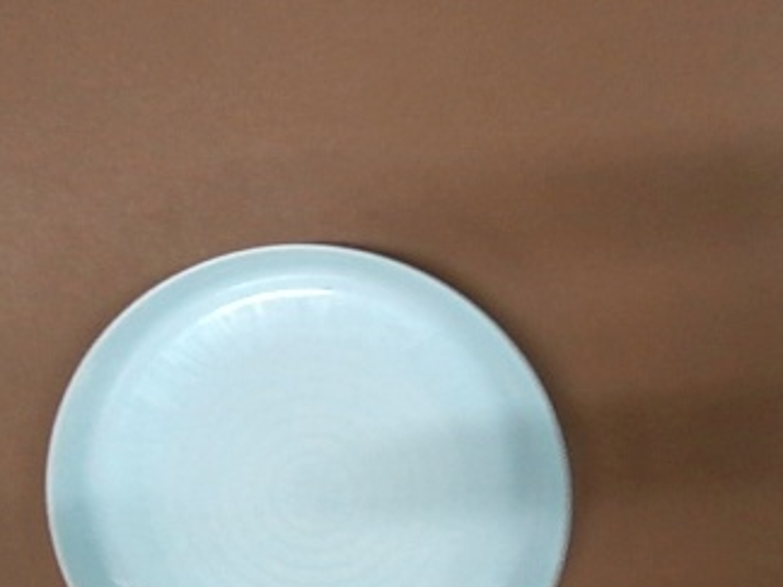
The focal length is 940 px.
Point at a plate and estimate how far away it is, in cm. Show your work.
Location: (308, 455)
Edges: (51, 521), (550, 405)
Size in pixels = √((550 - 51)² + (521 - 405)²) = 512 px
Physical size ≈ 18.3 cm
Distance from the camera = focal length · physical size / size in pixels = 940 · 18.3 / 512 = 33.6 cm
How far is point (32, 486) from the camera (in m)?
0.35
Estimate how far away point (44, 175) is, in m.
0.33
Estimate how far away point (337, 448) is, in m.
0.34
